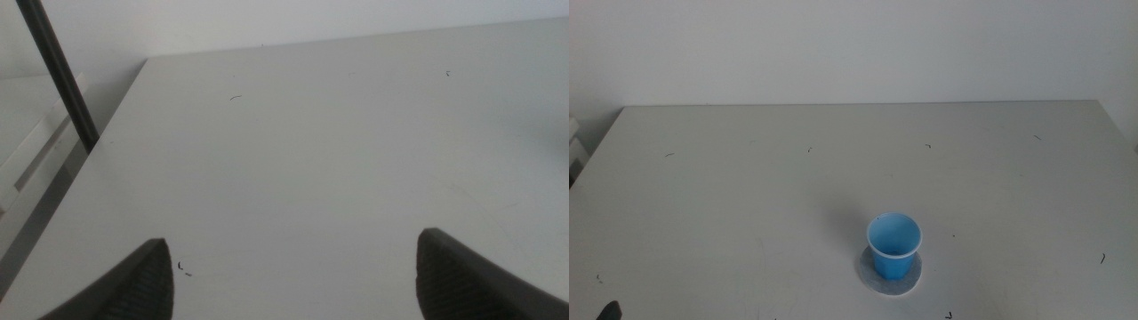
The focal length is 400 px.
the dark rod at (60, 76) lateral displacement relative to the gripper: left: 0.227 meters
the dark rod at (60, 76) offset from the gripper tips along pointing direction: 0.311 meters
